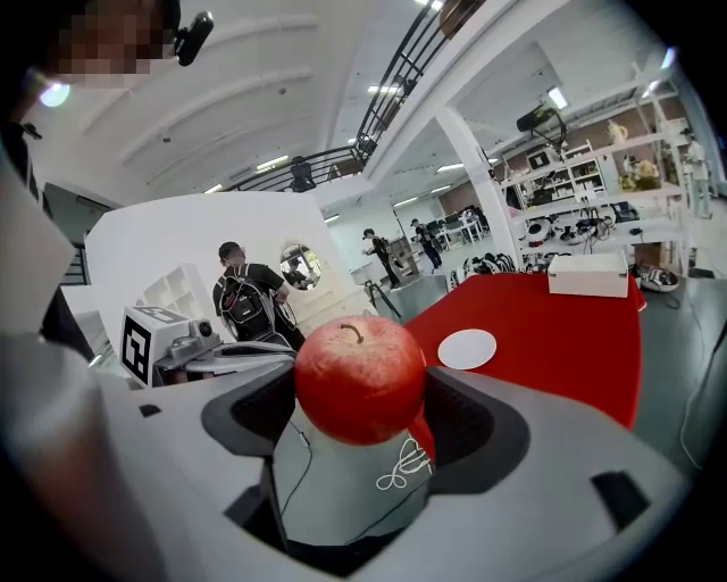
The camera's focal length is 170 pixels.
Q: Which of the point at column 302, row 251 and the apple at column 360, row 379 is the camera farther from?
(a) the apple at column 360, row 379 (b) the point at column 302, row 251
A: (b) the point at column 302, row 251
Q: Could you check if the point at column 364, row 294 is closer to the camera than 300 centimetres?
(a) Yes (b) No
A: (a) Yes
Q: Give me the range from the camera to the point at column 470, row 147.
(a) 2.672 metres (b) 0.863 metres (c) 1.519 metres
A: (c) 1.519 metres
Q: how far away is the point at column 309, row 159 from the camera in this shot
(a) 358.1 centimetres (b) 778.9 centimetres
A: (a) 358.1 centimetres
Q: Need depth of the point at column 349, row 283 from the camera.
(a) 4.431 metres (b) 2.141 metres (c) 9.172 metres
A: (b) 2.141 metres
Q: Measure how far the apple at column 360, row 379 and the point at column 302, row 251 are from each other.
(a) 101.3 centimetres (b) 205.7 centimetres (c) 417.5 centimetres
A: (b) 205.7 centimetres
